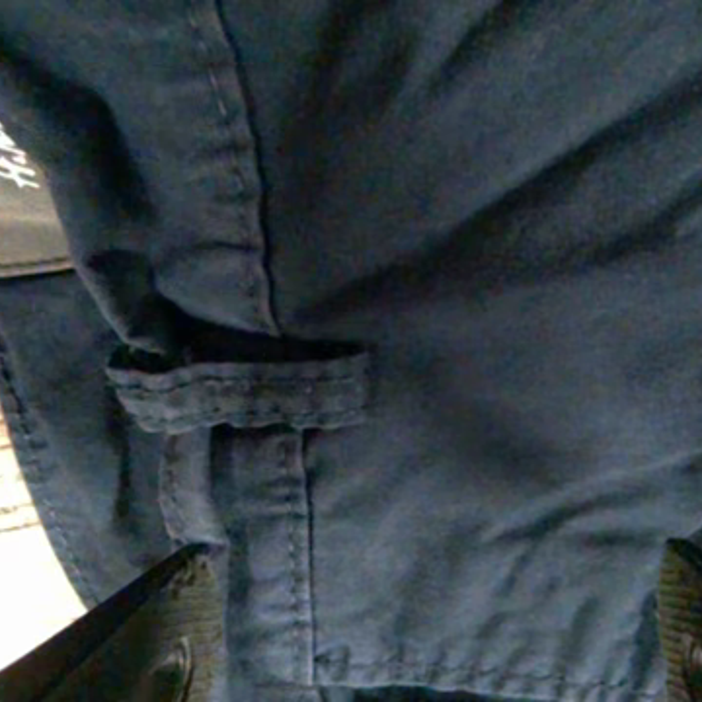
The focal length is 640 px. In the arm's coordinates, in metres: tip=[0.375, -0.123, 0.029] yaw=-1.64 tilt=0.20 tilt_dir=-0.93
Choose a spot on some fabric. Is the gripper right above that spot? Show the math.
Fabric: at (663, 225)
Spot straight below the gripper: (409, 452)
Gap right in the picture ≈ 0.052 m
Gap up in the picture ≈ 0.047 m
Picture right, in the arm's axes = (cos(yaw), sin(yaw)) = (cos(-1.64), sin(-1.64)) = (-0.069, -0.998)
Picture up, in the arm's axes = (-sin(yaw), cos(yaw)) = (0.998, -0.069)
Move = gap right · picture right + gap up · picture up = 0.052 · (-0.069, -0.998) + 0.047 · (0.998, -0.069) = (0.043, -0.055) m
Goal = tip + move = (0.375, -0.123) + (0.043, -0.055) = (0.418, -0.178) m
Length of the move = √(0.043² + (-0.055)²) = 0.070 m
Lined up (within 0.02 m)? 0.070 ≥ 0.02, so no
